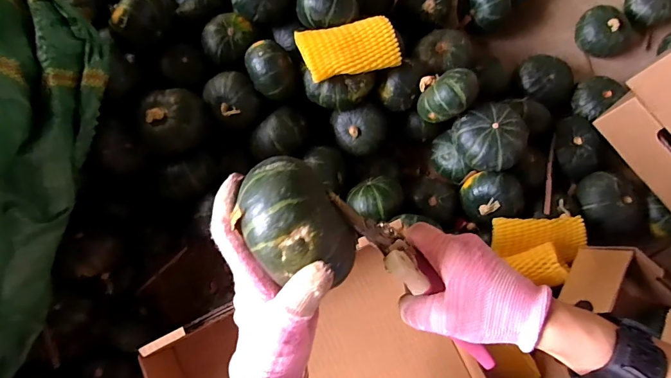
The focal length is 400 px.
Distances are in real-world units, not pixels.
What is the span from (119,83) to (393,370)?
48.0 centimetres

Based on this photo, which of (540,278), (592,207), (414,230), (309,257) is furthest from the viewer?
(592,207)

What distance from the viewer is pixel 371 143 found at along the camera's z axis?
21.41 inches

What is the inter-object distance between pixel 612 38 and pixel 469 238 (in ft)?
1.676

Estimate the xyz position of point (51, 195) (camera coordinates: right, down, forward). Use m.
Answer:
(-0.307, 0.007, 0.429)

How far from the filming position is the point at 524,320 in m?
0.275

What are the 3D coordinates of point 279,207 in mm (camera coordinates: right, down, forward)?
(-33, 11, 236)

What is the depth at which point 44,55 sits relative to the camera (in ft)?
1.408

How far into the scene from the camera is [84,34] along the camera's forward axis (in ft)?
1.524

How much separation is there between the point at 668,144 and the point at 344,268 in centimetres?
47.4

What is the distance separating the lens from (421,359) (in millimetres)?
441

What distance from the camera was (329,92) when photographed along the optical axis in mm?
504

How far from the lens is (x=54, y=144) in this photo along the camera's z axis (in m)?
0.418

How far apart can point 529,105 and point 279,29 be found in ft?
1.202

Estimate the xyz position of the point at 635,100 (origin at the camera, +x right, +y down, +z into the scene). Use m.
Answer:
(0.371, -0.109, 0.492)

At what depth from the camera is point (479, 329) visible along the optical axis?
0.281 meters

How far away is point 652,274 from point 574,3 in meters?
0.478

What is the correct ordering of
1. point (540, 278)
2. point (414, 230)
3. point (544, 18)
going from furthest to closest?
1. point (544, 18)
2. point (540, 278)
3. point (414, 230)

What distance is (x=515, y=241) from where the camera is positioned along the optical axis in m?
0.509

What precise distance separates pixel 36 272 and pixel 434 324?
1.418ft

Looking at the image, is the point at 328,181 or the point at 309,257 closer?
the point at 309,257

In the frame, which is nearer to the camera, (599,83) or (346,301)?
(346,301)

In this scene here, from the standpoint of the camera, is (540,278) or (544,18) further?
(544,18)
